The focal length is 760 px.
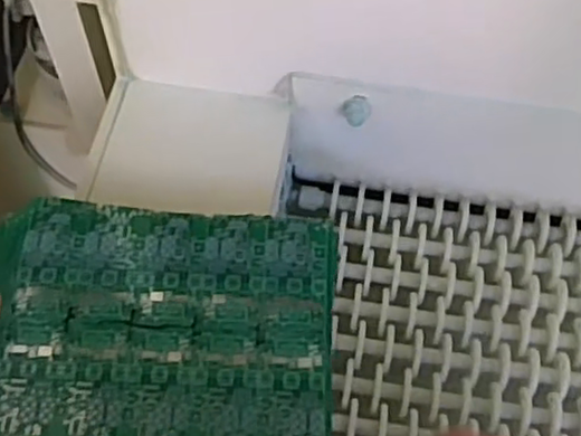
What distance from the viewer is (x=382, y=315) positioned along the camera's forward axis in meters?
0.650

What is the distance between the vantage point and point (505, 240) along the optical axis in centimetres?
69.1

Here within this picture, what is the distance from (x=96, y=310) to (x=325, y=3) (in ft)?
0.956

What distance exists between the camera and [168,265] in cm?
51.6

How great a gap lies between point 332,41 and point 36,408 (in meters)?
0.355

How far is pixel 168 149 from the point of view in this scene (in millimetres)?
612

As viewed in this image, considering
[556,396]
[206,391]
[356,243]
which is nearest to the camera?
[206,391]

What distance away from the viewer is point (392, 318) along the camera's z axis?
0.648 metres

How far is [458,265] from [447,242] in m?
0.023

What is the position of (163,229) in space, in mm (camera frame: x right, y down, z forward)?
(-89, 8, 530)

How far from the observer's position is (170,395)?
1.540 feet

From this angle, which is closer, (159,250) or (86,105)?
(159,250)

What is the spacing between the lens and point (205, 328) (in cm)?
49.4

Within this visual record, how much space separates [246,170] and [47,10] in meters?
0.226

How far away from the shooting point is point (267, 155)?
2.007 feet

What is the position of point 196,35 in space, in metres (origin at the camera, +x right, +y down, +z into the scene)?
(-0.073, -0.141, 0.591)

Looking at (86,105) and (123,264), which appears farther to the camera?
(86,105)

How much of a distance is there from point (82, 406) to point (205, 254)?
0.425 feet

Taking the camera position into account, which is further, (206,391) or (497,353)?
(497,353)

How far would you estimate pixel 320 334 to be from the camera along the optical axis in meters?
0.495

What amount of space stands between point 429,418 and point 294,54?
0.309 m

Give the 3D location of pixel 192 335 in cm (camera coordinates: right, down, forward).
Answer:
(-6.4, 7.7, 49.1)

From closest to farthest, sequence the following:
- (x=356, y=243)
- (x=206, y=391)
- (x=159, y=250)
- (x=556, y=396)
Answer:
(x=206, y=391) < (x=159, y=250) < (x=556, y=396) < (x=356, y=243)
